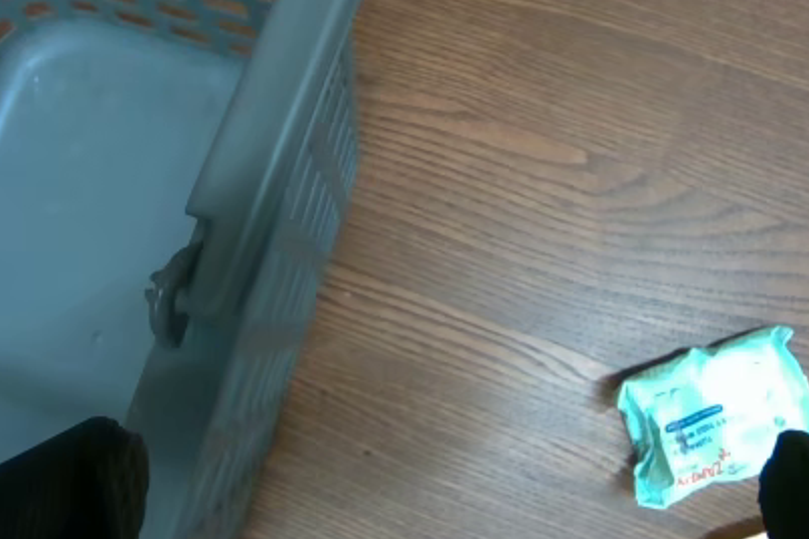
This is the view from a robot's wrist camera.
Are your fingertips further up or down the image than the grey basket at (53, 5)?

Down.

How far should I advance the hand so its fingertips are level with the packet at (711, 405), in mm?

Approximately 215 mm.

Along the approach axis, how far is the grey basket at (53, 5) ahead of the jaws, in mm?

Approximately 330 mm.

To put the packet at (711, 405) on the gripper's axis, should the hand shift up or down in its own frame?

Down.

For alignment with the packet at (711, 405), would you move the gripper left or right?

Right.

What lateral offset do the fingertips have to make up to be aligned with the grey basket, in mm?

Left 232 mm.

